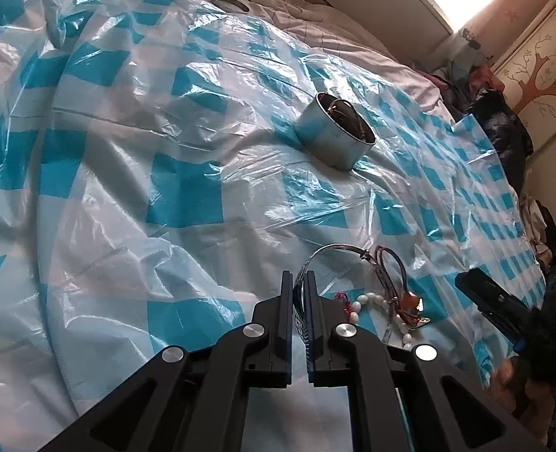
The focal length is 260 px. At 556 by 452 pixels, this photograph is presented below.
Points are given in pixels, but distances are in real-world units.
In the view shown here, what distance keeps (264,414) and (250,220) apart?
0.416 feet

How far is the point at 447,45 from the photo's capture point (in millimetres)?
922

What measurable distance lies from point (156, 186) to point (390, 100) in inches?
24.38

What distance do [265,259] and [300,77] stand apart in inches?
13.63

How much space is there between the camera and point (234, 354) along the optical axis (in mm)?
68

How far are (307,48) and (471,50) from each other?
108.0 cm

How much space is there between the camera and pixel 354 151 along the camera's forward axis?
0.285 meters

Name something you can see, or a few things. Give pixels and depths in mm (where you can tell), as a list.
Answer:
- orange bead (412, 302): 207 mm
- pearl bracelet (365, 301)
- round lid (229, 4): 467 mm
- crinkled blue-and-white checked plastic sheet (147, 158): 166 mm
- thin silver bangle (338, 247)
- round metal tin (336, 133): 269 mm

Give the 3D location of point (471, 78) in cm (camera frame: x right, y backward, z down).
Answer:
(102.7, -94.0, -78.2)

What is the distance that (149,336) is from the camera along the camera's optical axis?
11.4 cm

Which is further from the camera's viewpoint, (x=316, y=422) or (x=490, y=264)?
(x=490, y=264)

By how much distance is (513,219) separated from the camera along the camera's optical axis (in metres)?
0.619

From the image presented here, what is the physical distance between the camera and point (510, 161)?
68.6cm

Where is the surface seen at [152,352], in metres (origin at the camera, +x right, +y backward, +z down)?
(-0.063, -0.108, 0.063)

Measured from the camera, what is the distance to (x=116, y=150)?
0.149 metres

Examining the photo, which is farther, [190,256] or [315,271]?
[315,271]

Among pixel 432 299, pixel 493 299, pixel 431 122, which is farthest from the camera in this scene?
pixel 431 122

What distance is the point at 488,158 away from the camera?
68.1 cm
